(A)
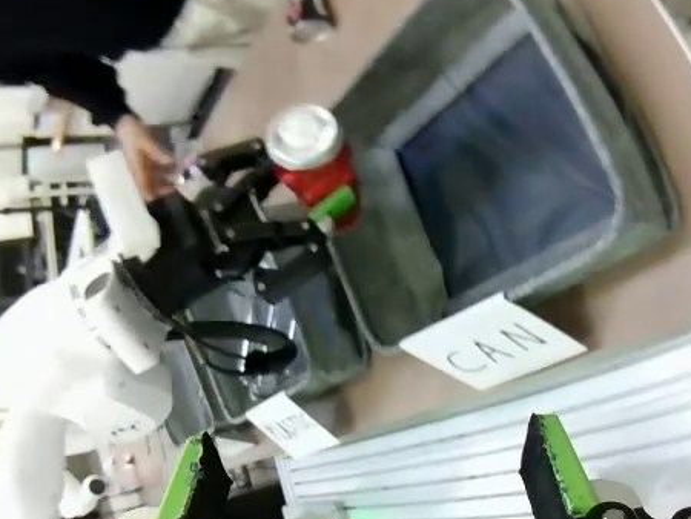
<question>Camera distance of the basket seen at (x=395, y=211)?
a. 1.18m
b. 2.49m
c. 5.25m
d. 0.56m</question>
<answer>d</answer>
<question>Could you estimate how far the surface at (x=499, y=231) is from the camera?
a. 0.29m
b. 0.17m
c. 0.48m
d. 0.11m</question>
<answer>c</answer>
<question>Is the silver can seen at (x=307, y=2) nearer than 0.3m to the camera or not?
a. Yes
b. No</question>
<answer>b</answer>
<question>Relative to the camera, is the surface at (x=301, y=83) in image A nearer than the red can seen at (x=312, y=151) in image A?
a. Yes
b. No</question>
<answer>b</answer>
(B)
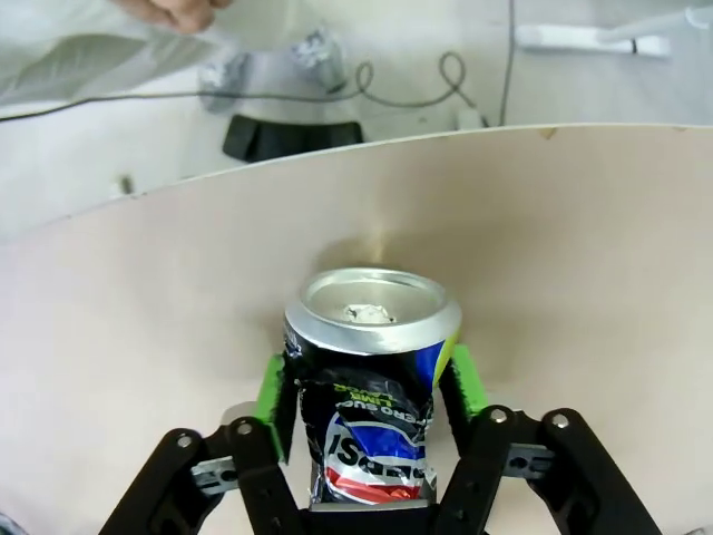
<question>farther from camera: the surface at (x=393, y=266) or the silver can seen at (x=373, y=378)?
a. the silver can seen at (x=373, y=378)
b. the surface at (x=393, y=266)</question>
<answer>b</answer>
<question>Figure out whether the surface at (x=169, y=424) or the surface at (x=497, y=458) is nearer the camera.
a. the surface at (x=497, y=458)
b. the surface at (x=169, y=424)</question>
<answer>a</answer>
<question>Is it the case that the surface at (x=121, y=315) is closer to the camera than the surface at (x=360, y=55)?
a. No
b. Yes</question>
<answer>b</answer>
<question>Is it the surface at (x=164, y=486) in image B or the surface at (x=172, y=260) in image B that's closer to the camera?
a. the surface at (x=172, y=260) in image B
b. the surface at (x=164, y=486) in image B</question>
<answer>b</answer>
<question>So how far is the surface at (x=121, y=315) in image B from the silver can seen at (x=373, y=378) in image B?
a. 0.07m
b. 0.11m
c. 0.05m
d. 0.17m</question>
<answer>b</answer>
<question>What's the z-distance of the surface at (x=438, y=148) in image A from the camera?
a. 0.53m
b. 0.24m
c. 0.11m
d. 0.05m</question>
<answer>a</answer>
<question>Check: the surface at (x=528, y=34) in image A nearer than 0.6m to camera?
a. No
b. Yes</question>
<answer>b</answer>
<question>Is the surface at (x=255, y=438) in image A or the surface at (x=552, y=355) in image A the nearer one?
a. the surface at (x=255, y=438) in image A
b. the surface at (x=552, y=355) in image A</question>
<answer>b</answer>
